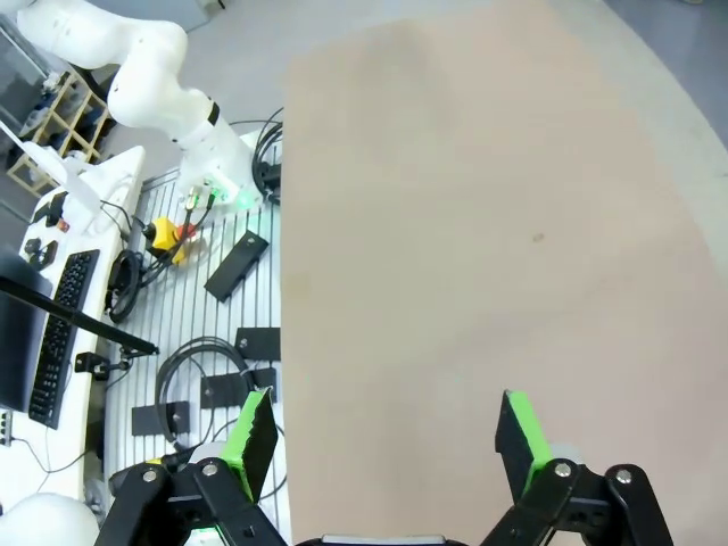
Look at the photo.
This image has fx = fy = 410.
Q1. How much distance separates the camera from the spot at pixel (82, 259), in cm? Round it. Format: JSON
A1. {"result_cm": 87}

Q2. The spot at pixel (82, 259) from the spot at pixel (482, 445), distance, in cm? Round it. Format: JSON
A2. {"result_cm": 98}

Q3. What's the distance from my viewpoint to the spot at pixel (609, 282), in cm? Round it. Format: JSON
A3. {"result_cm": 44}

Q4. Would you say the spot at pixel (157, 163) is behind the spot at pixel (619, 228), depth-wise, from the camera's view? Format: JSON
A4. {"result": true}

Q5. What's the camera depth reading for the spot at pixel (147, 469), in cm? Round it. Format: JSON
A5. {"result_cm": 9}

Q6. From the camera's viewpoint, is the spot at pixel (233, 342) closer in than the spot at pixel (482, 445)? Format: JSON
A6. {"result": false}

